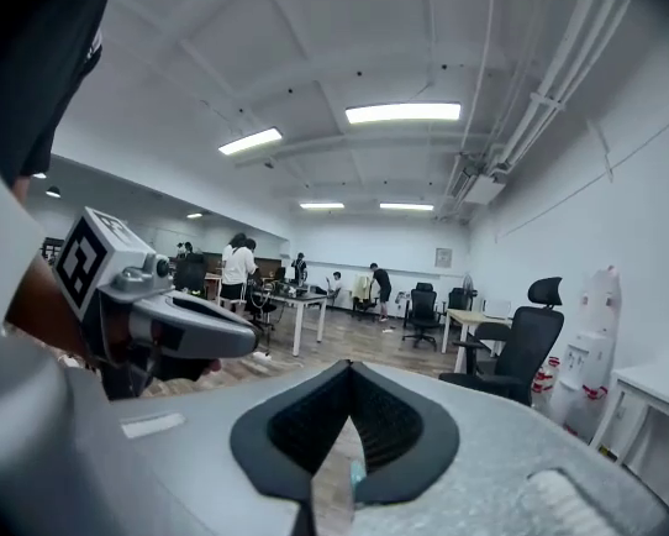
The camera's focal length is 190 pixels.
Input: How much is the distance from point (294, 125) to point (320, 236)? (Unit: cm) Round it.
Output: about 348 centimeters
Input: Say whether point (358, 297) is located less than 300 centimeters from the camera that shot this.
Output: no
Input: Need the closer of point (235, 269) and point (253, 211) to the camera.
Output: point (235, 269)
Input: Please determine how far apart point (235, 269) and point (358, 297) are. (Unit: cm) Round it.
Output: about 289 centimeters
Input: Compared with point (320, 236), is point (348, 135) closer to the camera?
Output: yes
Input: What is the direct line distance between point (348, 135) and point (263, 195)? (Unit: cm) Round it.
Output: about 313 centimeters
